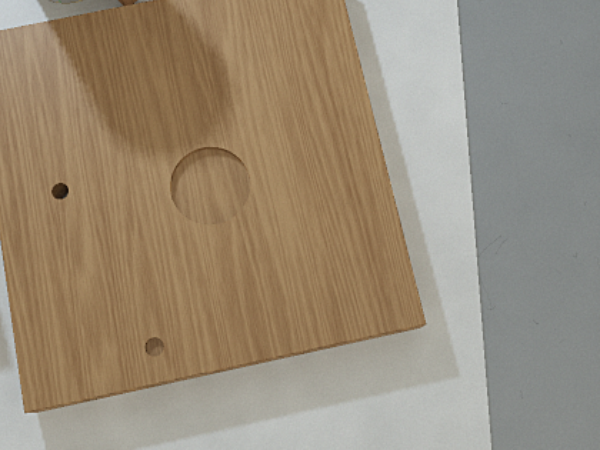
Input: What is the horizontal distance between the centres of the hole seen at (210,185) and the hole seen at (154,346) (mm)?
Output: about 87 mm
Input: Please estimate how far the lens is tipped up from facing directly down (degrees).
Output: about 11°
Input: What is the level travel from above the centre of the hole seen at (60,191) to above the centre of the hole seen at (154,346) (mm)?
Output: about 95 mm
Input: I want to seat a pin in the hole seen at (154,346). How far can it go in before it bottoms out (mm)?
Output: about 4 mm
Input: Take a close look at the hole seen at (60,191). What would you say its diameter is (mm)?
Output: about 9 mm
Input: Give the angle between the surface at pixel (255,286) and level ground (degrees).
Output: about 0°
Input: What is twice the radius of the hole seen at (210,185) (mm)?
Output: about 42 mm
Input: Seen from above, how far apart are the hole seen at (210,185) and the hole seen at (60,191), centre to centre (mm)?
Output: about 78 mm
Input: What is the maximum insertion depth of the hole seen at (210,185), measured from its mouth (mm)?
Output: about 4 mm
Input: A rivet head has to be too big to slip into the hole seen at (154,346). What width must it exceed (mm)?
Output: about 9 mm
